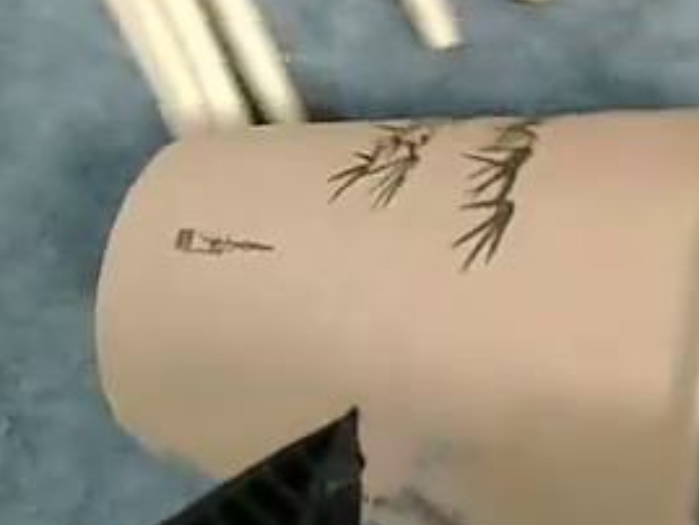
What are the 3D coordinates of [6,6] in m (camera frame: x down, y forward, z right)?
(-0.046, 0.215, -0.061)

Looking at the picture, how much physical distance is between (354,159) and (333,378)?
3.1 cm

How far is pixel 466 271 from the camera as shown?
0.460 feet

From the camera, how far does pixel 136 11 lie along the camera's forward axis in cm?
20.3

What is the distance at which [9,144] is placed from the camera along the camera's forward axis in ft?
0.736

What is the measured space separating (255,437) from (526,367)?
50 mm

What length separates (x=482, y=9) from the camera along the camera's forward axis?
18.4 cm

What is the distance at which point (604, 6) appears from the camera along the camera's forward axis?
177 millimetres

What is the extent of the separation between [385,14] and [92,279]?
3.12 inches

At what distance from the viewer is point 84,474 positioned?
24.2 cm

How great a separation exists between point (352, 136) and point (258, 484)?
66 millimetres

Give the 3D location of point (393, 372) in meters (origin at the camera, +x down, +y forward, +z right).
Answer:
(0.014, 0.145, 0.005)

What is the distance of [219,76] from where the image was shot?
0.202 metres

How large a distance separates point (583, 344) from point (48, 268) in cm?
13.2

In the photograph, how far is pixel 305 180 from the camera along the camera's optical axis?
6.52 inches

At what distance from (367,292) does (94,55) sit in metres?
0.089

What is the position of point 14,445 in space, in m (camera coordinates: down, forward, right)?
(0.038, 0.247, -0.069)

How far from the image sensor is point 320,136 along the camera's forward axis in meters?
0.174
